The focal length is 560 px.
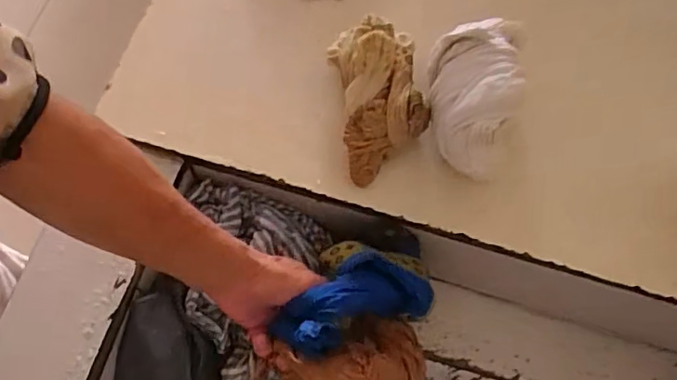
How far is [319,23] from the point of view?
0.585 metres

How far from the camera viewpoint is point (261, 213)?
525mm

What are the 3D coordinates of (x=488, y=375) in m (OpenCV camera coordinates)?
(0.155, 0.192, 0.590)

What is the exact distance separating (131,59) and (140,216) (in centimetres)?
24.9

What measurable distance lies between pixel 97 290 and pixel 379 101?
29.3 centimetres

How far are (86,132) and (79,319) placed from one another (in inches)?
7.80

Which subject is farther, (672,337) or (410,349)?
(672,337)

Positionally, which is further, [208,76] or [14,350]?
[208,76]

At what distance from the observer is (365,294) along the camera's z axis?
1.513 feet

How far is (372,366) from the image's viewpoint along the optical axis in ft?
1.506

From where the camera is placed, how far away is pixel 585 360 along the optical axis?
0.596 metres

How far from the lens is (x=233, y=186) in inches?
21.30

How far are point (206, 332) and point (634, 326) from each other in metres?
0.424

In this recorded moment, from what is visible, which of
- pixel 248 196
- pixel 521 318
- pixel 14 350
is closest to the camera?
pixel 14 350

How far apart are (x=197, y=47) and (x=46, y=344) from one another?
0.318 m

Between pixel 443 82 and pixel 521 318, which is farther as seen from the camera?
pixel 521 318

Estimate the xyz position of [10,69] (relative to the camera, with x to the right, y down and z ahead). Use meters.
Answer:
(-0.170, -0.063, 0.282)

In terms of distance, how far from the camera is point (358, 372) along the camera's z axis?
1.491 feet

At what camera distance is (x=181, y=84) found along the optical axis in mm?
580

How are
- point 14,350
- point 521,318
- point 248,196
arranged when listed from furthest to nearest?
point 521,318, point 248,196, point 14,350

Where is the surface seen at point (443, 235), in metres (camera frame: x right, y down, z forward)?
(0.092, 0.040, 0.505)

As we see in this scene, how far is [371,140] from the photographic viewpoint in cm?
49.4

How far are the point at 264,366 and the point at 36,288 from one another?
0.665 feet
